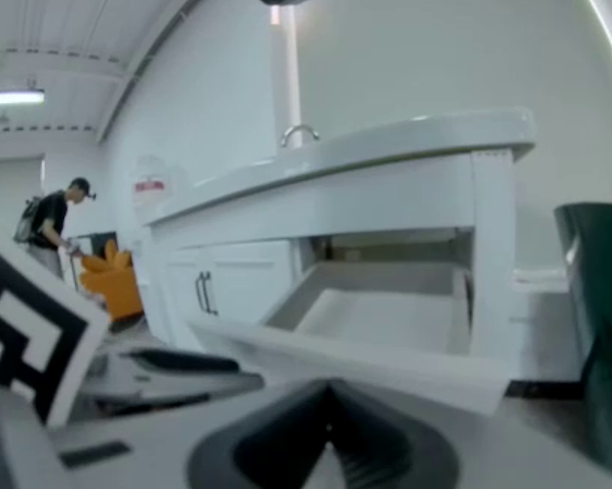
Question: Does the surface at column 258, row 68 sit beyond the 2000mm mark from the camera?
Answer: no

Question: Is the surface at column 141, row 320 at less than 1000mm from the camera?
Answer: no

Question: Depth to the surface at column 452, row 108, please. (Unit: millimeters) A rough figure will do.
Answer: 708mm

Question: If I drew a straight line from the surface at column 310, row 147 to the surface at column 270, row 99, how long would it be? (Unit: millimeters) A rough figure will do.
Answer: 853mm

Question: Estimate how far from the lens the surface at column 356, row 269 is. (Unit: millimeters) A rough figure will do.
Answer: 378mm

Question: Camera-to-surface at column 310, row 147 range? (Unit: millimeters) A rough figure will do.
Answer: 337mm

Question: Let me know the depth of the surface at column 524, row 368. (Unit: millimeters) A rough figure will do.
Answer: 490mm

